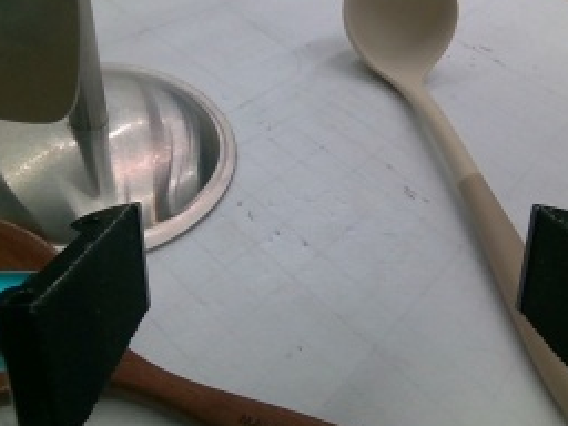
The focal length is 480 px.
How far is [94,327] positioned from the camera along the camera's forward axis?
78 mm

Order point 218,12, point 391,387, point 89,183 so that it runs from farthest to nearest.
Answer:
point 218,12 > point 89,183 > point 391,387

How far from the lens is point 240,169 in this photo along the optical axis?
25.9cm

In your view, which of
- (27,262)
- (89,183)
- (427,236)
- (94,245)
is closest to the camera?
(94,245)

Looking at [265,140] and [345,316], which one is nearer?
[345,316]

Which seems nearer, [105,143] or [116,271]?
[116,271]

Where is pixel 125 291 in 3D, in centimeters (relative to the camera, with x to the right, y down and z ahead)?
(-3.0, 1.5, 9.0)

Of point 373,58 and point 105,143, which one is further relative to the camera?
point 373,58

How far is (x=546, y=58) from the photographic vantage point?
0.397 m

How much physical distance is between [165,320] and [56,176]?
91 mm

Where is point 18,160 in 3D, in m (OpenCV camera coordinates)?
(-0.127, -0.025, 0.231)

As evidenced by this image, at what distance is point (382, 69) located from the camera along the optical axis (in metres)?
0.326

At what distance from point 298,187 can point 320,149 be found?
0.114 ft

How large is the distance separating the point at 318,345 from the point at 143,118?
6.08 inches

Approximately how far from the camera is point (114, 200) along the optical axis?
227mm

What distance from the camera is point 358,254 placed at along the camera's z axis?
0.234 m

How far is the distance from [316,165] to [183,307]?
0.113 m

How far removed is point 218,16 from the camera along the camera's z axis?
357 mm

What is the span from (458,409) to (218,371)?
9.6 centimetres

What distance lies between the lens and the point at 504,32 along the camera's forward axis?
1.367ft

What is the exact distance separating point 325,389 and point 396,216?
0.340ft

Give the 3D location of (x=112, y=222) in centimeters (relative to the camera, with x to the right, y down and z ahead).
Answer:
(-3.1, 0.2, 8.7)

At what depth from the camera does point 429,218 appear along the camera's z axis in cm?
25.7
